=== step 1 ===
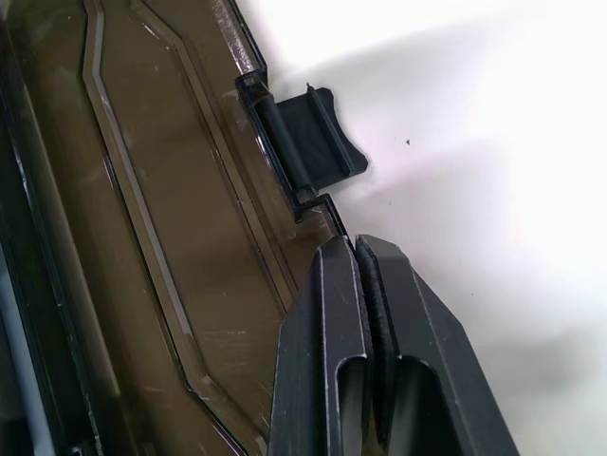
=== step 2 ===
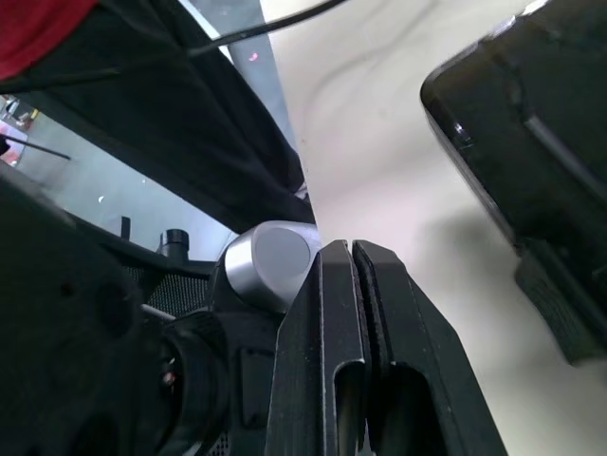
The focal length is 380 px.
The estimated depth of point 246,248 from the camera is 15.3 inches.
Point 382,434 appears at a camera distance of 2.5 inches.
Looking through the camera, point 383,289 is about 2.8 inches away.
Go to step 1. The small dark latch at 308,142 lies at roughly 4.7 inches from the camera.
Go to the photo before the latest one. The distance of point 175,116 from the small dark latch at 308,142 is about 1.7 inches.
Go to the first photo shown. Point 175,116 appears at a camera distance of 4.7 inches.
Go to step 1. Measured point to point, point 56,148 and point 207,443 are 3.9 inches apart.
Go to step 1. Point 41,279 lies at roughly 4.1 inches from the camera.
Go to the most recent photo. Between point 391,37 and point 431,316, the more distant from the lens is point 391,37.
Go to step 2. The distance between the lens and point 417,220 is 5.9 inches.
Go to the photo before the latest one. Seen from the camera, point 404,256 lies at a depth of 3.1 inches.
